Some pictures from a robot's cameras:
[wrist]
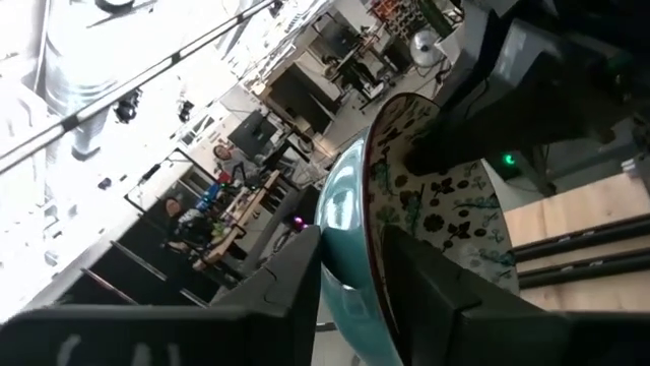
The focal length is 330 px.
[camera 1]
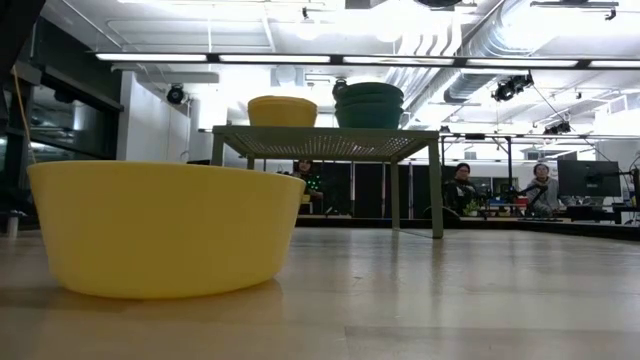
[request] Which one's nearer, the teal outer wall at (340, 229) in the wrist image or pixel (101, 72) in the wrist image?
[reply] The teal outer wall at (340, 229) in the wrist image
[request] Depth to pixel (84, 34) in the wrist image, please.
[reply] 8.4 feet
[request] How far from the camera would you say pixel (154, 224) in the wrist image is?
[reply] 11.7 feet
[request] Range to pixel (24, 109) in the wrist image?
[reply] 8.3 feet
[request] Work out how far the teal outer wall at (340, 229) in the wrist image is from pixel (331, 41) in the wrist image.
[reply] 15.7 feet
